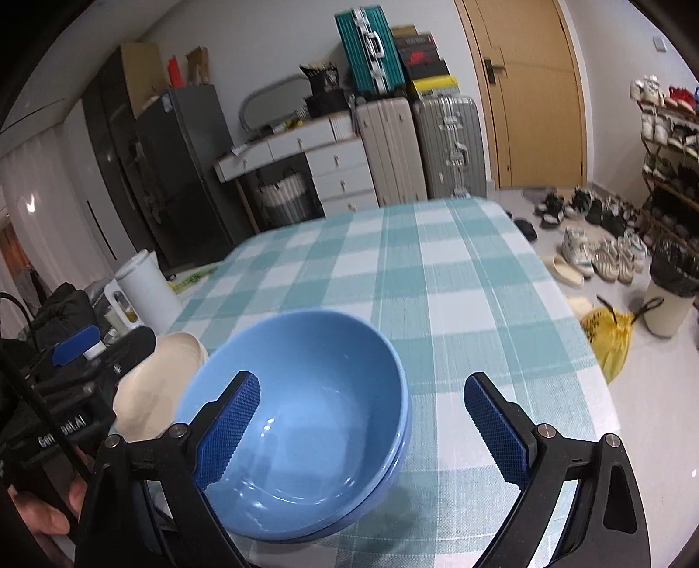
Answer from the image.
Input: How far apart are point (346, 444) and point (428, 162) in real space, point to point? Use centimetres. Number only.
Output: 148.7
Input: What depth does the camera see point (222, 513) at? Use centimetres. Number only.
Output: 11.6
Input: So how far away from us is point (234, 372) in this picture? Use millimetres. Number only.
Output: 203
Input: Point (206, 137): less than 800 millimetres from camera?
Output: no
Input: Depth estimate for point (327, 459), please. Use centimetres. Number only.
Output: 18.5
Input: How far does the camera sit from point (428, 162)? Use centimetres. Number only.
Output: 131.9
